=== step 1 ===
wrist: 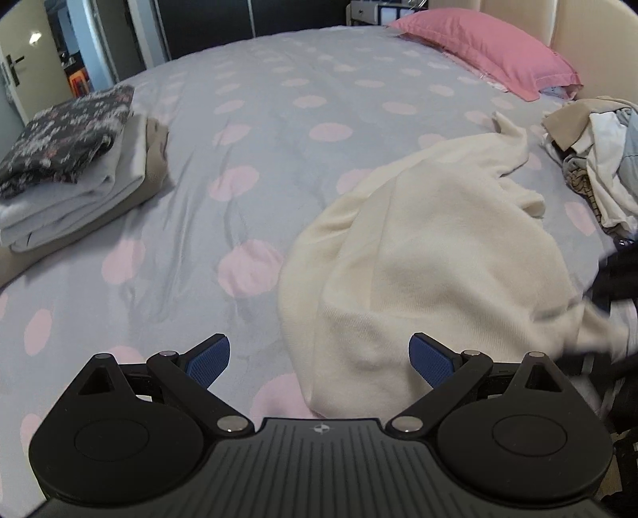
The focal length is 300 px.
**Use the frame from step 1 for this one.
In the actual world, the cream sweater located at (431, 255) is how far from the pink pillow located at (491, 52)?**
99.2 cm

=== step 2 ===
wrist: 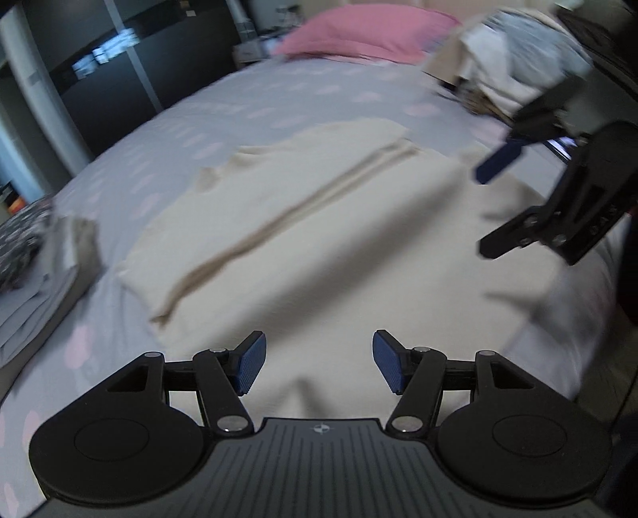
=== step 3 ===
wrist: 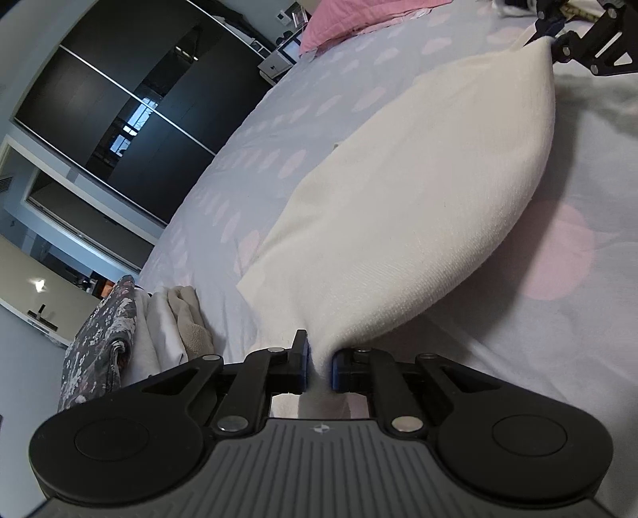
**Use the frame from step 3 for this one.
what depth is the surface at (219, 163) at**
113.0 cm

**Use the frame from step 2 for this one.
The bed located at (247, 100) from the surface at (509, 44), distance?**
72.7 cm

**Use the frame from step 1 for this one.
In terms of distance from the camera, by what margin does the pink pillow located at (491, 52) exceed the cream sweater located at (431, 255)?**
48.6 cm

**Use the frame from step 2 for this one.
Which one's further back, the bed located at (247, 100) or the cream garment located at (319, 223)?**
The bed

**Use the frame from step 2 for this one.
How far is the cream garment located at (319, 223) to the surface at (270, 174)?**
13.7 cm

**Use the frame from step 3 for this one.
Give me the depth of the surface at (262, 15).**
172.3 cm

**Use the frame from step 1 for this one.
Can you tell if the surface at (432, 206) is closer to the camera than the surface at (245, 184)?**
Yes

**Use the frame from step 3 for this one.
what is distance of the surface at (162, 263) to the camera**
97.7 cm

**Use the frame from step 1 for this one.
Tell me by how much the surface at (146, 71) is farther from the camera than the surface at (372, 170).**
66.1 cm

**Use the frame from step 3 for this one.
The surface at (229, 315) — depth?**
39.0 cm

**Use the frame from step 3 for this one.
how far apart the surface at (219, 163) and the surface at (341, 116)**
79.1 cm

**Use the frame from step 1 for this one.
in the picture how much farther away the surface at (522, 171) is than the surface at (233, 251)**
8.1 cm

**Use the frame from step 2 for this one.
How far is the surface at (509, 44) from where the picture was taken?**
31.3 cm

